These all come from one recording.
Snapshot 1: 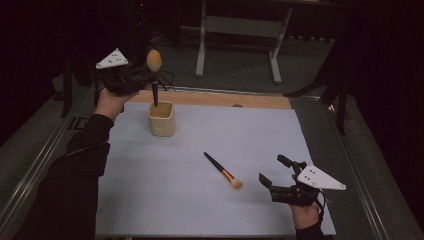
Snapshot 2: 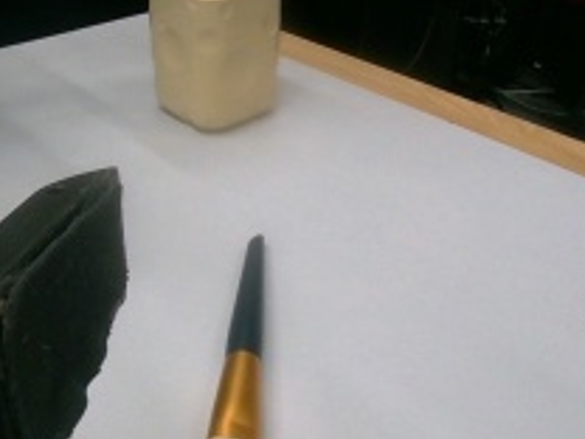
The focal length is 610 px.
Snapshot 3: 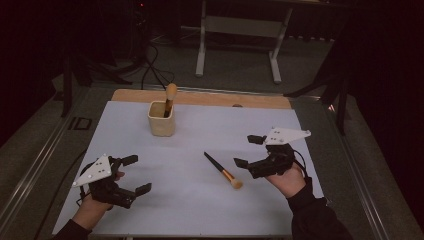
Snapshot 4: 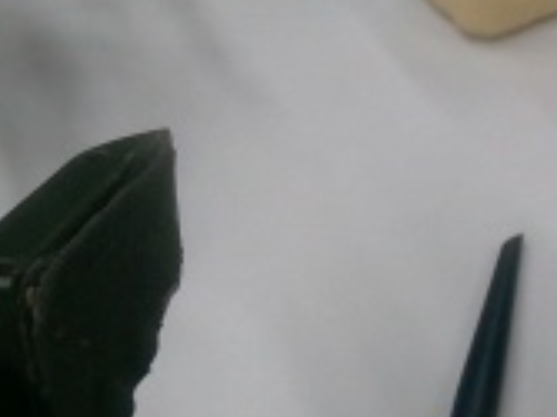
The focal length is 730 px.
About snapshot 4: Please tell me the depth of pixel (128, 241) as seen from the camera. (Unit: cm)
7.9cm
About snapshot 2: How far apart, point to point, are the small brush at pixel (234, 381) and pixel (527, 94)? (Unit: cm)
202.7cm
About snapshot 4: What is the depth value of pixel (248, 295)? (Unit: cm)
32.8cm
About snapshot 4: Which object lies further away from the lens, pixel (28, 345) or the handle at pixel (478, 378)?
The handle at pixel (478, 378)
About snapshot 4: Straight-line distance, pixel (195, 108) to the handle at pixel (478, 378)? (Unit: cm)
21.4cm
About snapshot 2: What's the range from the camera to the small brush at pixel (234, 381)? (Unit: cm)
27.1cm
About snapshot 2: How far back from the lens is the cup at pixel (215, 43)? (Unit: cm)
43.0cm
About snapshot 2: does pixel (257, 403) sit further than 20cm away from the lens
Yep
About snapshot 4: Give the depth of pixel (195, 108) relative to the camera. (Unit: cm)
40.4cm
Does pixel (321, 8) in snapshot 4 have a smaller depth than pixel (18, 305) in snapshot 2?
Nope
